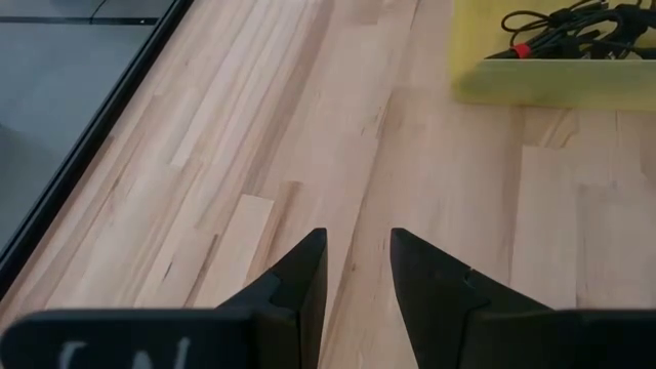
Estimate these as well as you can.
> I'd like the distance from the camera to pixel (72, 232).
410 mm
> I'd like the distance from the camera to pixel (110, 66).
2194 mm
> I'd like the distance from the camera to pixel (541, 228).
283 mm
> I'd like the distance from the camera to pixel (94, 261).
381 mm
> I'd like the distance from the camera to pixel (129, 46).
2238 mm
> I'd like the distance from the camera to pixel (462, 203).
309 mm
